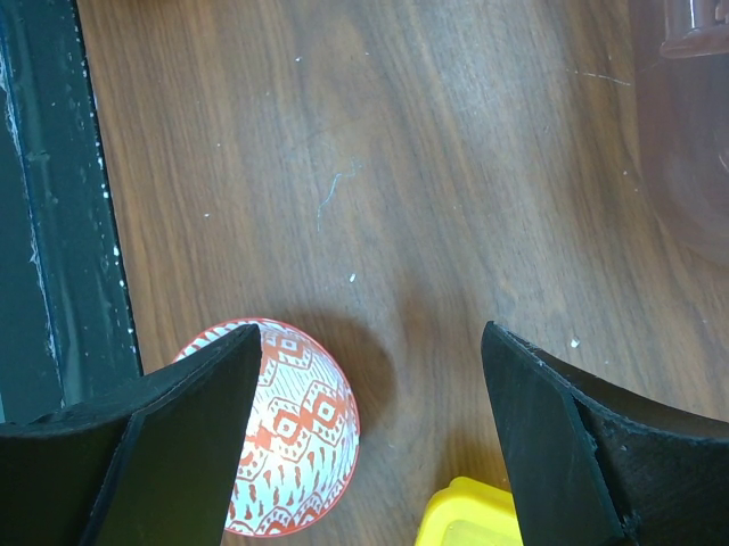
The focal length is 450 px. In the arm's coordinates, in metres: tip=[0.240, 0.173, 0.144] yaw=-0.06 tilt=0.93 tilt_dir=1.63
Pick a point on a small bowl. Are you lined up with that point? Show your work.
Small bowl: pixel (302, 432)
Where the gripper would land if lowered vertically: (404, 316)
Gap right in the picture ≈ -0.064 m
Gap up in the picture ≈ -0.073 m
Picture right, in the arm's axes = (cos(yaw), sin(yaw)) = (cos(-0.06), sin(-0.06)) = (0.998, -0.060)
Picture up, in the arm's axes = (-sin(yaw), cos(yaw)) = (0.060, 0.998)
Move = gap right * picture right + gap up * picture up = -0.064 * (0.998, -0.060) + (-0.073) * (0.060, 0.998) = (-0.068, -0.069) m
Target = tip + move = (0.240, 0.173) + (-0.068, -0.069) = (0.172, 0.104) m
Length of the move = sqrt((-0.068)^2 + (-0.069)^2) = 0.097 m
Lined up (within 0.02 m)? 0.097 >= 0.02, so no
